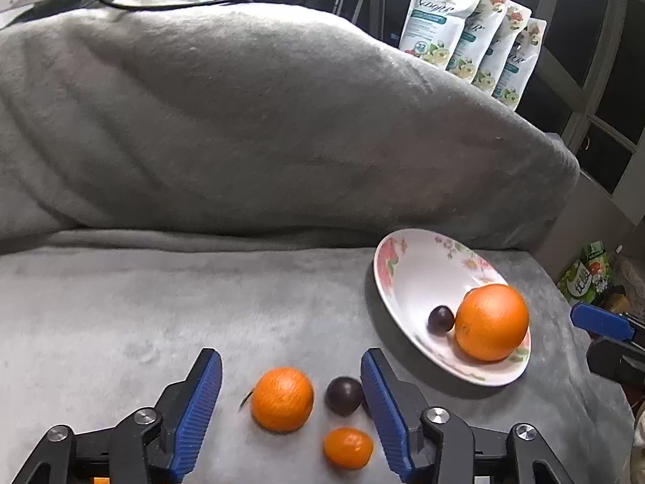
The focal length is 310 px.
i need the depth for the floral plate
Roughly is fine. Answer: 28 cm.
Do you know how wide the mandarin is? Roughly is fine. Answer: 4 cm.
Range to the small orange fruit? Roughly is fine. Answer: 15 cm.
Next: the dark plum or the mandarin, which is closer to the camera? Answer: The mandarin.
